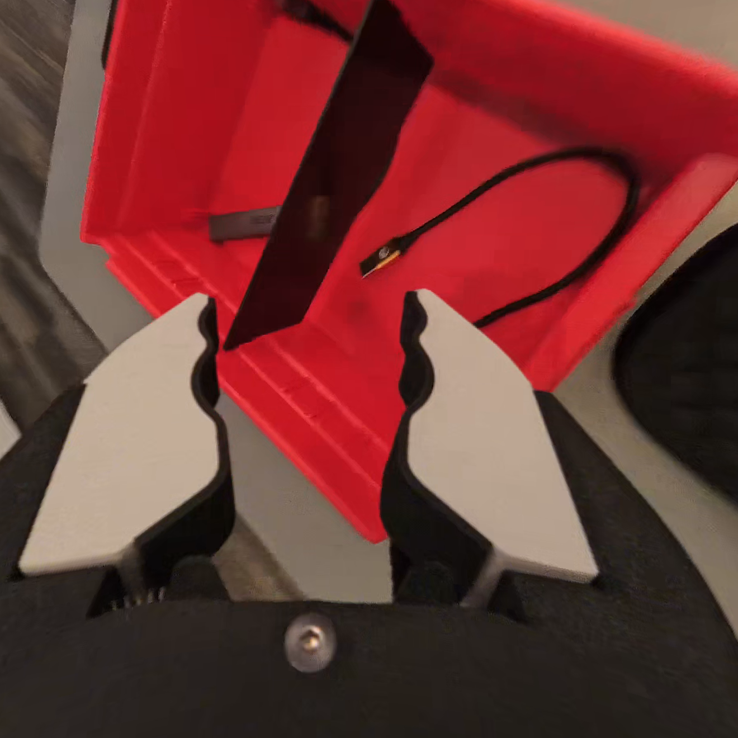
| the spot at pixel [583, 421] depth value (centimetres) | 26 |
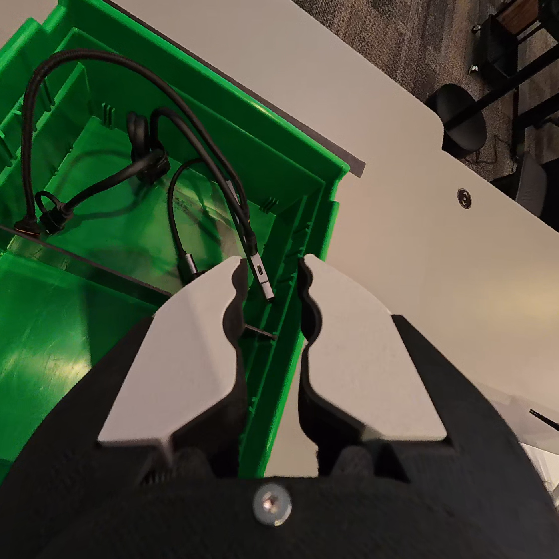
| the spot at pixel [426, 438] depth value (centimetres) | 6 |
